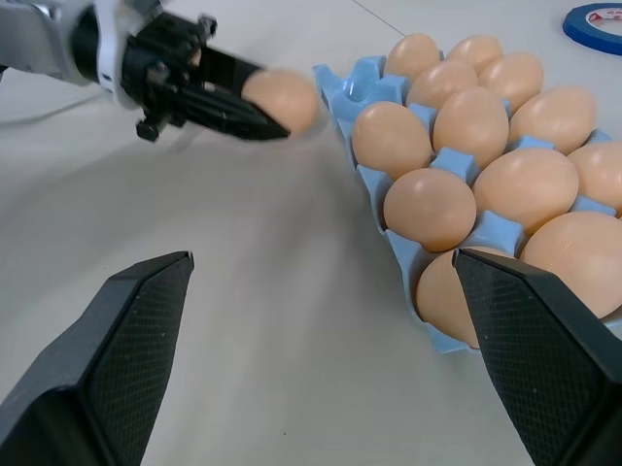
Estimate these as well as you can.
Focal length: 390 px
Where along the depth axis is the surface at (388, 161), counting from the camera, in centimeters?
Looks like 21.0 centimeters.
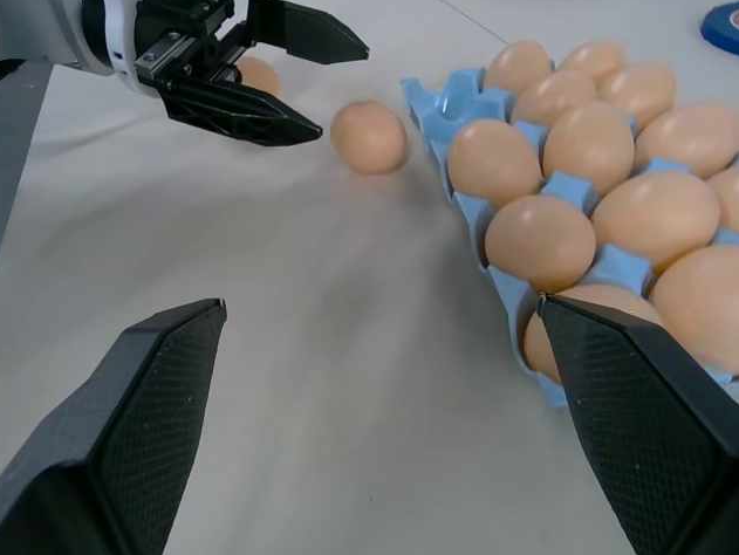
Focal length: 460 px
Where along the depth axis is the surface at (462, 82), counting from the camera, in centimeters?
Looks like 31.1 centimeters.
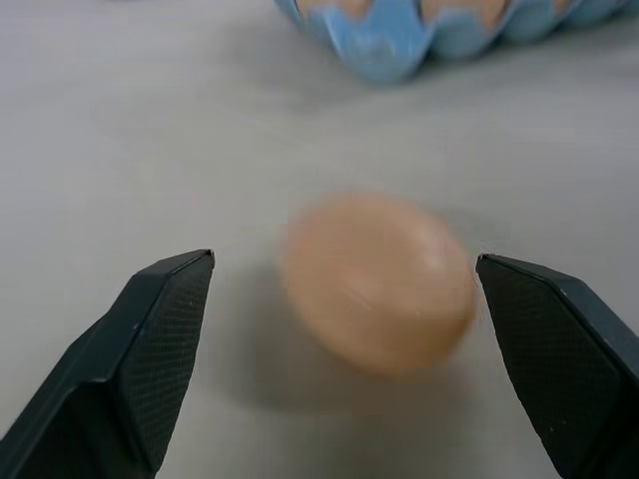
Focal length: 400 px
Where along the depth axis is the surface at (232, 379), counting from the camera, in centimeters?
Looks like 8.7 centimeters.
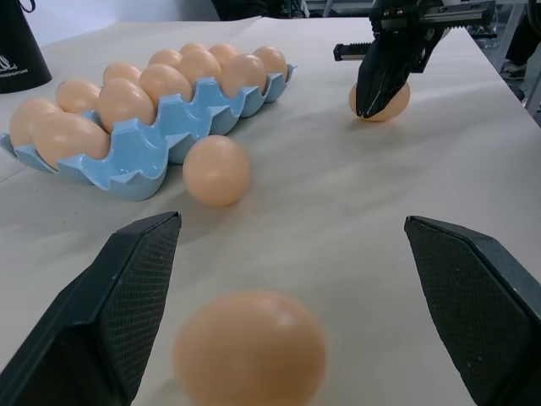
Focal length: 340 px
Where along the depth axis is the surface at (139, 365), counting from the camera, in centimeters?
Looks like 7.2 centimeters.
